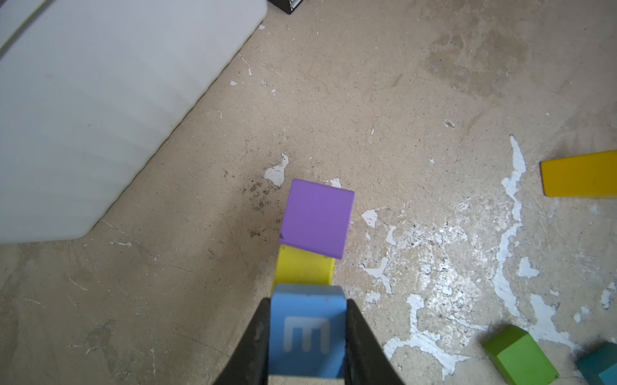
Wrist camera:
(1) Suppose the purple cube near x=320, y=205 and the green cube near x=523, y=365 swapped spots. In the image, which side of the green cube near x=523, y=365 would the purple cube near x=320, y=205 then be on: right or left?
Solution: right
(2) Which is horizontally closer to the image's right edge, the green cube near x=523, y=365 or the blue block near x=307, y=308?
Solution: the green cube
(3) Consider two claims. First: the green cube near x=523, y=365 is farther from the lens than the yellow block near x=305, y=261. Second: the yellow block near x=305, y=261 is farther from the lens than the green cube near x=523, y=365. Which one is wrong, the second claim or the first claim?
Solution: the second claim
